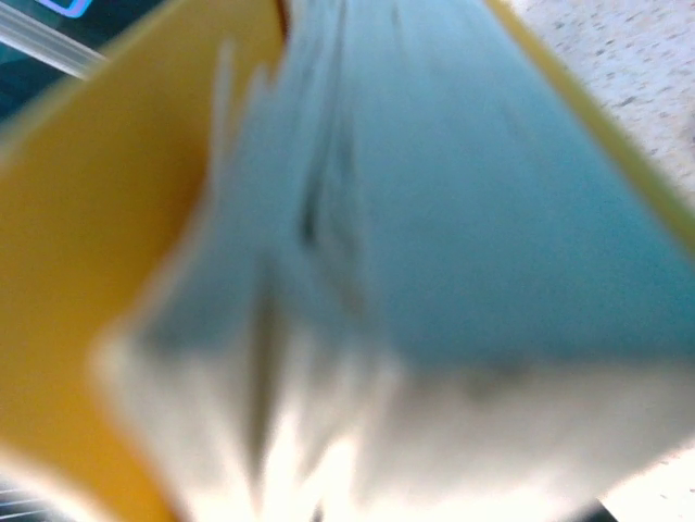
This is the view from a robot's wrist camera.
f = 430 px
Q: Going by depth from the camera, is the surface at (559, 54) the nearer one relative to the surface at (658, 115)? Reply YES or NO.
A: NO
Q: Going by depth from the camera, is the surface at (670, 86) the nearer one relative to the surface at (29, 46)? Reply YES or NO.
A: YES
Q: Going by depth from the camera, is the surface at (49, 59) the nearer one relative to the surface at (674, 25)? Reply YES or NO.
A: NO
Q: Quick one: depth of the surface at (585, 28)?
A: The depth is 253 mm.
